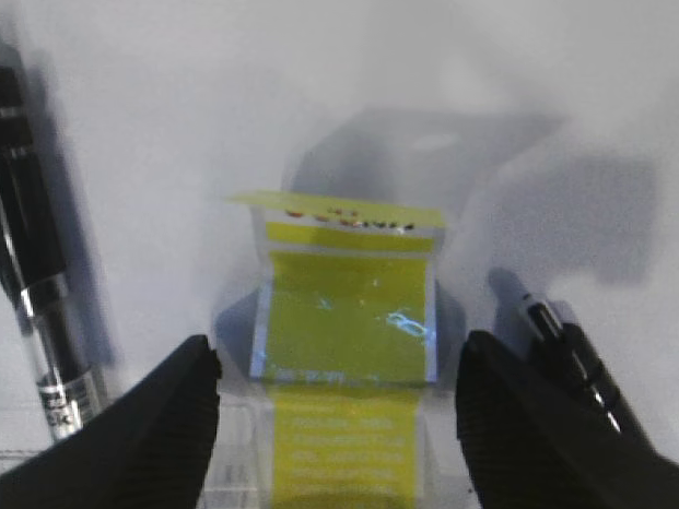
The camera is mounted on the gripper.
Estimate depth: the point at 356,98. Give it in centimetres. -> 10.7 centimetres.
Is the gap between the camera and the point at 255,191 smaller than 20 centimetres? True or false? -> True.
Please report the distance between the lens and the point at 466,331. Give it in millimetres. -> 122 millimetres.
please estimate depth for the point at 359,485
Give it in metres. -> 0.129 metres.
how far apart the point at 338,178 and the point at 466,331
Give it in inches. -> 1.8 inches.
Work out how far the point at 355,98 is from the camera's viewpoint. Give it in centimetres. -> 10.7 centimetres.
